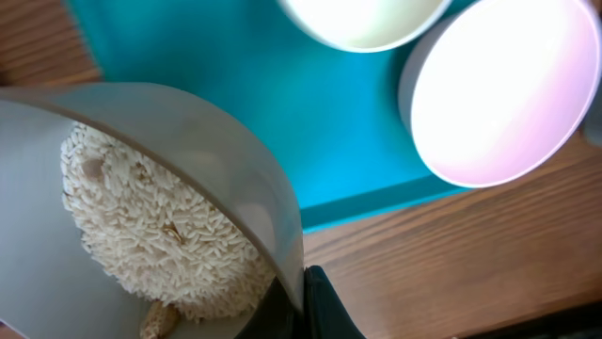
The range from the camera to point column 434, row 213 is 27.6 centimetres.
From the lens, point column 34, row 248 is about 11.2 centimetres away.
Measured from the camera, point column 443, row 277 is 31.2 centimetres away.
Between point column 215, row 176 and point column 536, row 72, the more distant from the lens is point column 536, row 72.
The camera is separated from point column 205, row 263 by 12.0 centimetres.
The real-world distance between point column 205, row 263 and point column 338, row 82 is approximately 15.0 centimetres.
